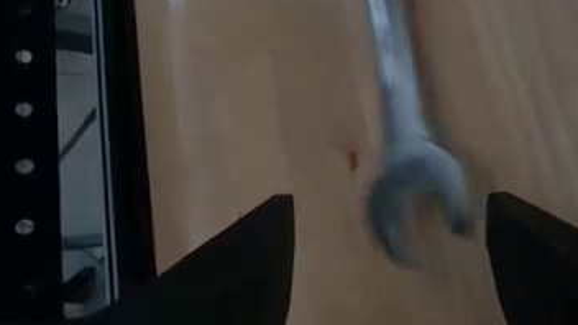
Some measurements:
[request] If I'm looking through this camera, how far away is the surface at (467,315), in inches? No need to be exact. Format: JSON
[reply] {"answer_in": 5}
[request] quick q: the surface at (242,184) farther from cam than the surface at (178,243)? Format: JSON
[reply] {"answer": false}
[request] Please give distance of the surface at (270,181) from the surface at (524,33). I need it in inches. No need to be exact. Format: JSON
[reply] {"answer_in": 4}
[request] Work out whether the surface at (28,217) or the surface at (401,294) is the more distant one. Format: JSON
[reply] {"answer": "surface at (28,217)"}
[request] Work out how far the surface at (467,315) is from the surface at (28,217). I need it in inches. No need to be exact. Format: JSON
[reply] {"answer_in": 10}
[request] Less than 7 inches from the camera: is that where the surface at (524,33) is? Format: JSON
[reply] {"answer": true}
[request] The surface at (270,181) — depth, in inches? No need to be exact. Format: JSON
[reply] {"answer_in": 7}
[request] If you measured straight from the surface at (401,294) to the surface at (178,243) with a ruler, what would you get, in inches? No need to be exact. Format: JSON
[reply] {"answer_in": 5}
